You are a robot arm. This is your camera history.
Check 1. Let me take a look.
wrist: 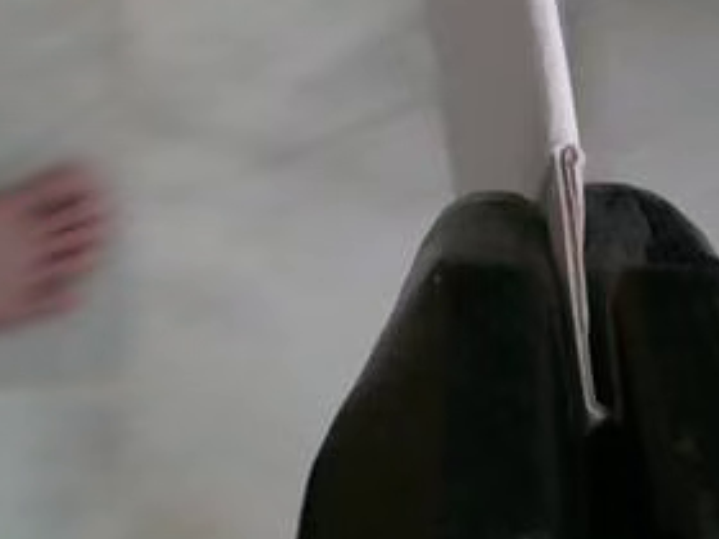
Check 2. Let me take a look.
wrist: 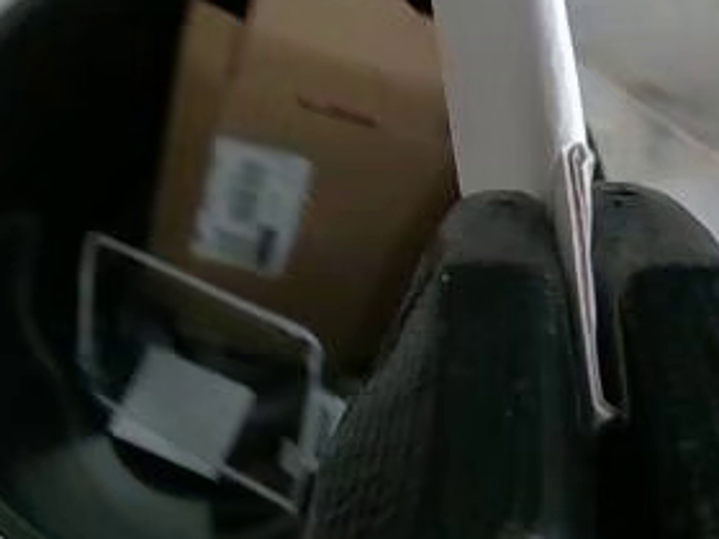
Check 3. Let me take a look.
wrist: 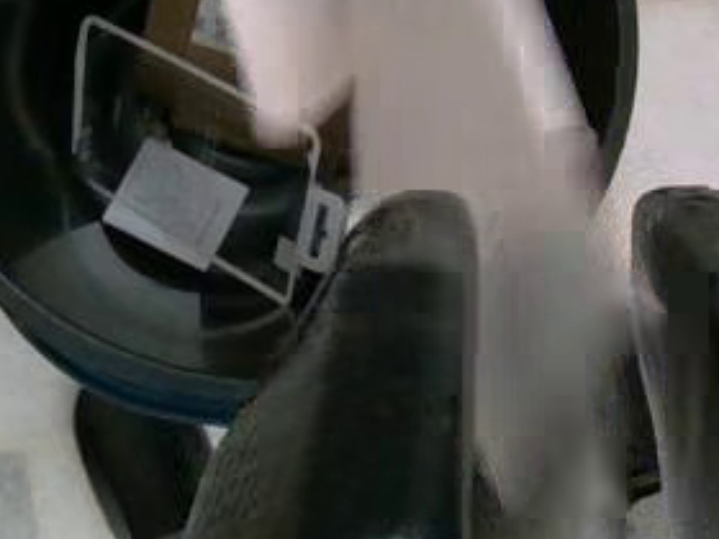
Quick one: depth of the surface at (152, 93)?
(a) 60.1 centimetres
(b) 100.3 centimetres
(a)
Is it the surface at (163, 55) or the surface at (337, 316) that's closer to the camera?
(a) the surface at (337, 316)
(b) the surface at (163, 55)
(a)
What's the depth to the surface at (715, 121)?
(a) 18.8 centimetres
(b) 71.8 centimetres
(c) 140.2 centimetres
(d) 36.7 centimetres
(b)
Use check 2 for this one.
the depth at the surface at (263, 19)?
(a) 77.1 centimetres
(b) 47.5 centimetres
(b)
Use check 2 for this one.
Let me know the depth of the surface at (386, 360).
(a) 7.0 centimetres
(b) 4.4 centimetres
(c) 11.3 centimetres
(a)
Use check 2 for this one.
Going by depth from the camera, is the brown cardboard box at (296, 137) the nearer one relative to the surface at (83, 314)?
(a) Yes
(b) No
(a)
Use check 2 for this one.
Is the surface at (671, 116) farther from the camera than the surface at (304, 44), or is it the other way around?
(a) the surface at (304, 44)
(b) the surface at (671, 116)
(b)
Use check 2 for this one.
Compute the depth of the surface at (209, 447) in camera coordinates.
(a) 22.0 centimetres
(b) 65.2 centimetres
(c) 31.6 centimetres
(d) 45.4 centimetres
(b)
